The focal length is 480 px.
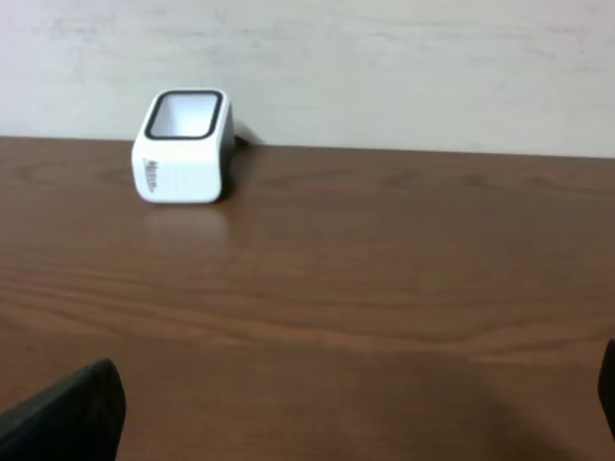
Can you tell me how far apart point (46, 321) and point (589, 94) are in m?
0.580

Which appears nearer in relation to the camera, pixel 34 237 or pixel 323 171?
pixel 34 237

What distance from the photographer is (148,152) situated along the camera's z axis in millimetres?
471

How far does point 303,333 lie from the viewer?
33.3 centimetres

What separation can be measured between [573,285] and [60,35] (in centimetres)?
62.4

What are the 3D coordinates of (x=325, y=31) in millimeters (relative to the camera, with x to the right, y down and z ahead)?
(21, -226, 532)

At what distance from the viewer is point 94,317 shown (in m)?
0.363

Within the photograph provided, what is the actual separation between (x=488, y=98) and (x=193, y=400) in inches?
17.82

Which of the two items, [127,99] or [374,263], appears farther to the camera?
[127,99]

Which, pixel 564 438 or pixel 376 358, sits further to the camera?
pixel 376 358

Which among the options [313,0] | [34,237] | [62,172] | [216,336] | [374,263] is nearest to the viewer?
[216,336]

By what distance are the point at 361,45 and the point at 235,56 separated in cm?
15.0

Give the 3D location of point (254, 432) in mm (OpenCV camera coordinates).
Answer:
(-29, 113, 271)

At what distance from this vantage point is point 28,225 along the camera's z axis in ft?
1.564

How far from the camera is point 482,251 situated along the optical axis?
0.401m

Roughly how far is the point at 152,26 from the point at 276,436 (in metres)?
0.490

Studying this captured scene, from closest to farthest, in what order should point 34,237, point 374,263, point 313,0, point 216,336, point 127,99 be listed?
1. point 216,336
2. point 374,263
3. point 34,237
4. point 313,0
5. point 127,99

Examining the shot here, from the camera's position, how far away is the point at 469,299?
13.78 inches

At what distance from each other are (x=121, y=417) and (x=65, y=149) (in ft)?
2.002

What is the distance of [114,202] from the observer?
50.9 cm

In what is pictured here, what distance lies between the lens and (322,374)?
0.302 metres

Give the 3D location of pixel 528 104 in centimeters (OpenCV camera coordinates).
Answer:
(26.0, -14.9, 53.2)

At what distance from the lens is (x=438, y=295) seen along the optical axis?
357mm
